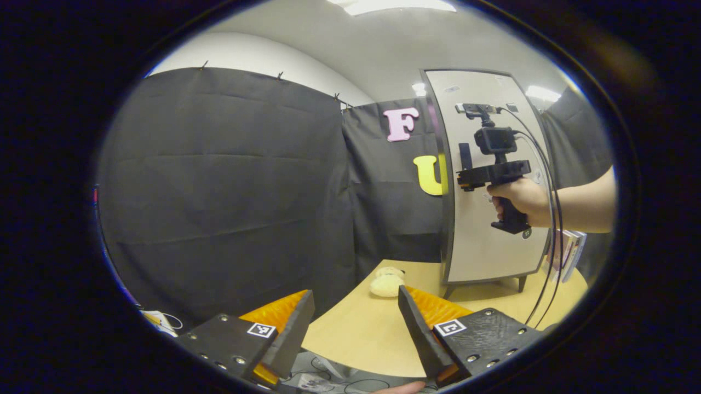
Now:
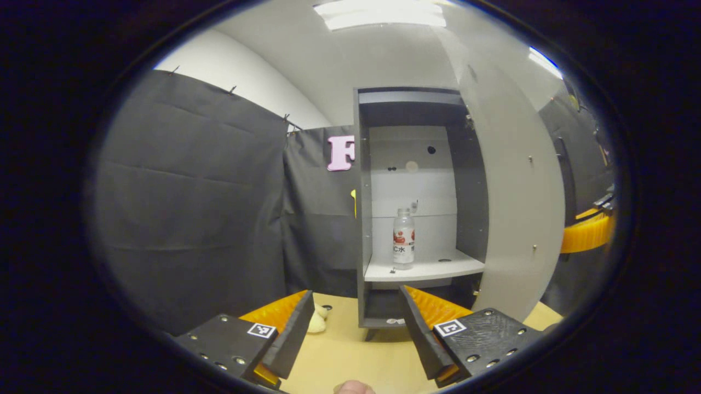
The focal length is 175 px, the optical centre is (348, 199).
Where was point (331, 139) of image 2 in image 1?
[386, 112]
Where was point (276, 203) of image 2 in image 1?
[343, 175]
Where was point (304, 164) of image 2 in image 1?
[365, 137]
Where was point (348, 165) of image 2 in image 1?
[407, 135]
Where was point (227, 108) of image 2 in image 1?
[280, 91]
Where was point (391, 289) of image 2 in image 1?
hidden
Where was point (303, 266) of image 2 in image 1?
[371, 234]
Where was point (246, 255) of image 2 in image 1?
[320, 223]
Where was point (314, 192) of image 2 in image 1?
[377, 162]
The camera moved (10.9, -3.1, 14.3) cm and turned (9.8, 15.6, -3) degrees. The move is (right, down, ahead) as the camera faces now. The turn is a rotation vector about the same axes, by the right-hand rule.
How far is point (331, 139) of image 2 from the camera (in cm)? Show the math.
Match in image 1: (386, 112)
Lens distortion: too large to triangulate
Depth by eye ≈ 135.1 cm
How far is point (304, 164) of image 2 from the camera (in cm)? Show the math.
Match in image 1: (365, 137)
Lens distortion: too large to triangulate
Depth by eye ≈ 129.9 cm
